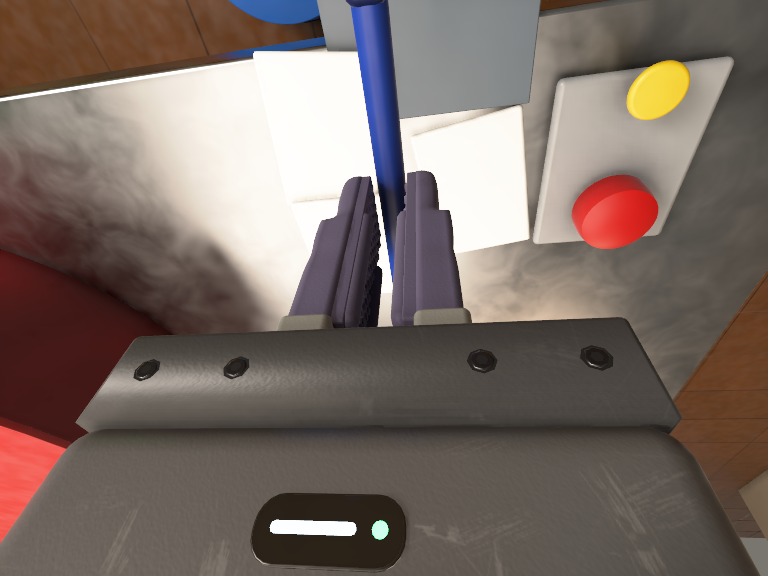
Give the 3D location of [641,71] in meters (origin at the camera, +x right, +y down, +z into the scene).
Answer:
(0.219, -0.184, 0.318)

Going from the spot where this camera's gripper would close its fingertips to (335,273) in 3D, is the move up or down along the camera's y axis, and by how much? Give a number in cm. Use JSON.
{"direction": "down", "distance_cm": 2.9}

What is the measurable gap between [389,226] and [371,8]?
72mm

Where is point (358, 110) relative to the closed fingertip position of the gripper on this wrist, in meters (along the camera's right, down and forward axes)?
(-0.028, -0.136, 0.206)

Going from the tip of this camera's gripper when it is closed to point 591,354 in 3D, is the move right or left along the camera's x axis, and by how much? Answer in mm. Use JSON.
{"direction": "right", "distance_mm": 29}

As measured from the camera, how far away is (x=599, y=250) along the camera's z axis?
1.528 ft

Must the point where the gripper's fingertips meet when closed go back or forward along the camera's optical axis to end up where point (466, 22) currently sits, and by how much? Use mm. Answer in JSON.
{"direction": "forward", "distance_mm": 161}

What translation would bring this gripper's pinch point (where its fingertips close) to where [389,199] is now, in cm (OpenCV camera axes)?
(-0.1, -0.1, -0.5)

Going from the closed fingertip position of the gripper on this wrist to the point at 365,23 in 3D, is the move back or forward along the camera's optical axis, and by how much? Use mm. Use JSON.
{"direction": "back", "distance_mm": 43}

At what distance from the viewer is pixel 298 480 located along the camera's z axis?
5.0 centimetres

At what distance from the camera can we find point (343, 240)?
110 mm

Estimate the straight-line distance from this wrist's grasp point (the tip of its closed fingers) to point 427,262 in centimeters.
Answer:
6.0

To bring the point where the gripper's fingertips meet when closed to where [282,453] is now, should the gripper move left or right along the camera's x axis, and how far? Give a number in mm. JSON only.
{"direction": "left", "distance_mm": 18}

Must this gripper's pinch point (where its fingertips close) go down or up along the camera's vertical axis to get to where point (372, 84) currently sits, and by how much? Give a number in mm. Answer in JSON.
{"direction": "up", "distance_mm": 31}

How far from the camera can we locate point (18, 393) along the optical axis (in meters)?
0.436

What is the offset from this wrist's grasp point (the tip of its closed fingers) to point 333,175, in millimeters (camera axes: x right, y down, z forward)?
(-59, -90, 257)

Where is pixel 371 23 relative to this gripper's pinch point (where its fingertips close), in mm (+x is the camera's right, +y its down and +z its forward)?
(-7, -43, -43)

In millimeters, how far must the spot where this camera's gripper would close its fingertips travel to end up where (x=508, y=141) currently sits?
278
